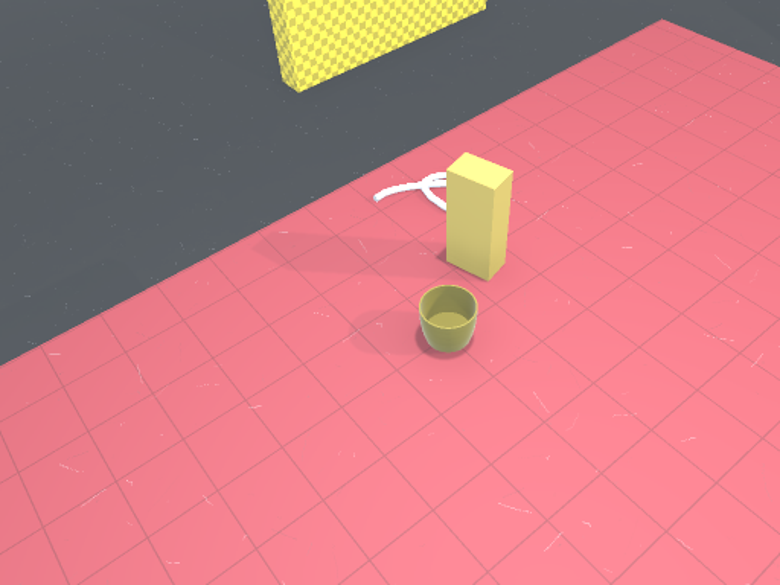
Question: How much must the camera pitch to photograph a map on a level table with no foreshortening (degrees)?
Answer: 43°

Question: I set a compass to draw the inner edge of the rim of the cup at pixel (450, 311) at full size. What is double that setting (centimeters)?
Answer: 4.3 cm

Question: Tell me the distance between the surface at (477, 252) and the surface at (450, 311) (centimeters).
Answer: 5.6 cm

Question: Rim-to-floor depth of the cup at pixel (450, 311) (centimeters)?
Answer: 2.8 cm

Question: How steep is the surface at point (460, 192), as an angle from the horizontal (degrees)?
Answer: 90°

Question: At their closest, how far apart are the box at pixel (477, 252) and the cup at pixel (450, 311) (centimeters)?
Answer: 4.5 cm

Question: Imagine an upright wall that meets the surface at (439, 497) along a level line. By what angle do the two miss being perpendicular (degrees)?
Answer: 0°

